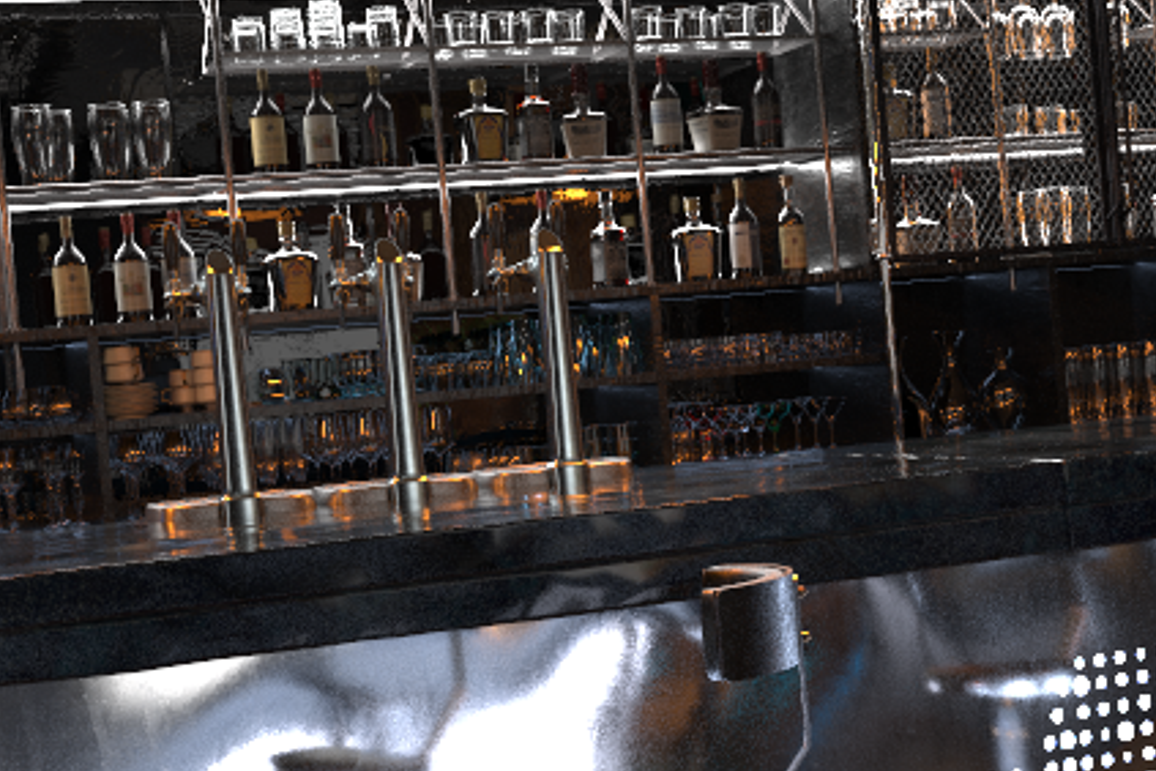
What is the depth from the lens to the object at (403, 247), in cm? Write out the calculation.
Opposite edges: (391, 206), (421, 301)
Physical size across the line of sight ~ 27.3 cm
Size in the image = sqrt((421 - 391)**2 + (301 - 206)**2) = 100 px
Focal length ~ 2420 px
Depth = focal length * physical size / size in the image = 2420 * 27.3 / 100 = 660.7 cm
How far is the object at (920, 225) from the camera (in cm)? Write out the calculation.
Opposite edges: (912, 176), (912, 260)
Physical size across the line of sight ~ 24.9 cm
Size in the image = 260 - 176 = 84 px
Depth = focal length * physical size / size in the image = 2420 * 24.9 / 84 = 717.4 cm
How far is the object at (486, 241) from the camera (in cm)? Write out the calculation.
Opposite edges: (482, 199), (486, 295)
Physical size across the line of sight ~ 26.7 cm
Size in the image = sqrt((486 - 482)**2 + (295 - 199)**2) = 96 px
Depth = focal length * physical size / size in the image = 2420 * 26.7 / 96 = 673.1 cm
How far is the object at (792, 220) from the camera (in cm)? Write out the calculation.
Opposite edges: (787, 176), (795, 276)
Physical size across the line of sight ~ 29.5 cm
Size in the image = sqrt((795 - 787)**2 + (276 - 176)**2) = 100 px
Depth = focal length * physical size / size in the image = 2420 * 29.5 / 100 = 713.9 cm
